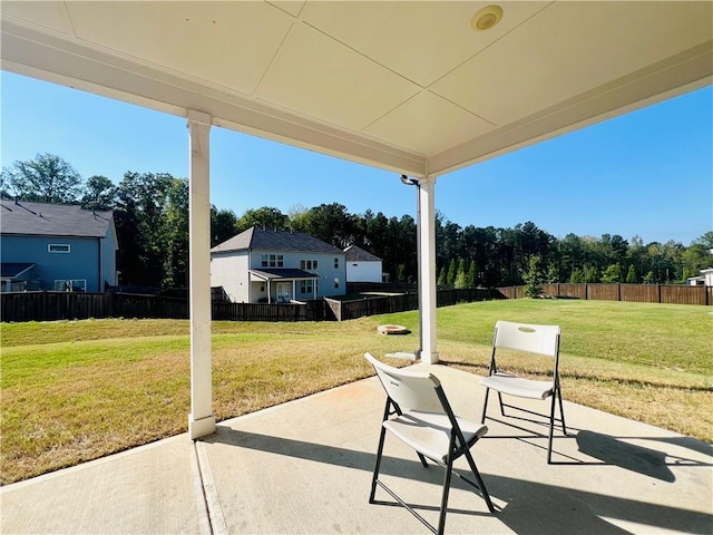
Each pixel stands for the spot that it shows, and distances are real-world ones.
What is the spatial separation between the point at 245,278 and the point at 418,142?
1512 centimetres

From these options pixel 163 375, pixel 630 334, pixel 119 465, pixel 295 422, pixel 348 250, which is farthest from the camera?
pixel 348 250

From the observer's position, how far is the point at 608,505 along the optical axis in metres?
1.47

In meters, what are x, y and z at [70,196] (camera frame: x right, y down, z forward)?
(-23.68, -5.86, 23.12)

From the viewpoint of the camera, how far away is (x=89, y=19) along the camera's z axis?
158 cm

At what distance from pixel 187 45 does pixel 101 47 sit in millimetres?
558

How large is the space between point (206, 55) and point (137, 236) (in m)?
28.3

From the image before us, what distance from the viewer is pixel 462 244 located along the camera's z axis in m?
34.4

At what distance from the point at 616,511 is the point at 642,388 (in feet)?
7.83

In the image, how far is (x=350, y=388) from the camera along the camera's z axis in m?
3.02

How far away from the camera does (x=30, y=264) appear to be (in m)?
11.4

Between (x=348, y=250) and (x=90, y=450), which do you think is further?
(x=348, y=250)

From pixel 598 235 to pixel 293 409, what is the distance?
44.7m

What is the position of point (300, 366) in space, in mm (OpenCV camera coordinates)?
(-770, 1350, 3820)

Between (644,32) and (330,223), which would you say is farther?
(330,223)

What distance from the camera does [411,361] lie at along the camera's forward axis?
4.07m

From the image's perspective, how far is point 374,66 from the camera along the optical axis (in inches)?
77.3

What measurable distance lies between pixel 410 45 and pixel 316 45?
0.60m

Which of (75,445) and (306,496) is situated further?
(75,445)

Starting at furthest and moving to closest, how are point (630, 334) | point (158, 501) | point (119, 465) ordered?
point (630, 334) > point (119, 465) > point (158, 501)

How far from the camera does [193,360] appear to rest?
2176 mm

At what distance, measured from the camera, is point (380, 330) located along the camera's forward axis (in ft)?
26.4

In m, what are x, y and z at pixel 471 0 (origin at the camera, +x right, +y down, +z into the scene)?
(0.62, -1.43, 1.49)
